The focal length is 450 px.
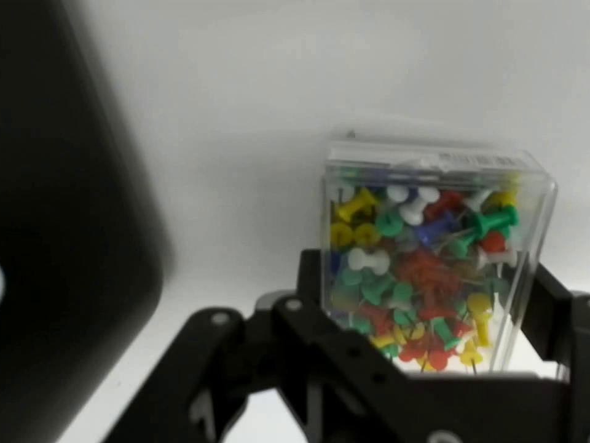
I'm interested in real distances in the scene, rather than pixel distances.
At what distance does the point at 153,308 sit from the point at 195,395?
0.379 feet

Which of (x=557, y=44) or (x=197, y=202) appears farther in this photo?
(x=197, y=202)

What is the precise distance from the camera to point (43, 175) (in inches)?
5.63

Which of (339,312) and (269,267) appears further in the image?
(269,267)

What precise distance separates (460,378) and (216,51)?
131 millimetres

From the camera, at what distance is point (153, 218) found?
0.650 feet

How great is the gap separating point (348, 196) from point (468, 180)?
0.127 feet

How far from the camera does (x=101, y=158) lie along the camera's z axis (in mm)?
168

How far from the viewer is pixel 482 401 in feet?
0.284

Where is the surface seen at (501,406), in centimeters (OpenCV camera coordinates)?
(4.0, 3.6, 8.5)

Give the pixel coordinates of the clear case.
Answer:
(424, 246)

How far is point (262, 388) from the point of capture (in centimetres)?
11.9

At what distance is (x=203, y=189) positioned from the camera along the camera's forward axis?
0.186 m

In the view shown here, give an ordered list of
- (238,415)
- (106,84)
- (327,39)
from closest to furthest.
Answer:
(238,415) → (327,39) → (106,84)

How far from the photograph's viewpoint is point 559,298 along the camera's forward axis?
12.3 centimetres

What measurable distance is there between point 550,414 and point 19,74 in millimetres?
160

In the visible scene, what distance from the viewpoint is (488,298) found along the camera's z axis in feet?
0.500

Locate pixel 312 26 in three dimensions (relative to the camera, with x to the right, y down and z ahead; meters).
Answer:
(0.006, -0.064, 0.149)
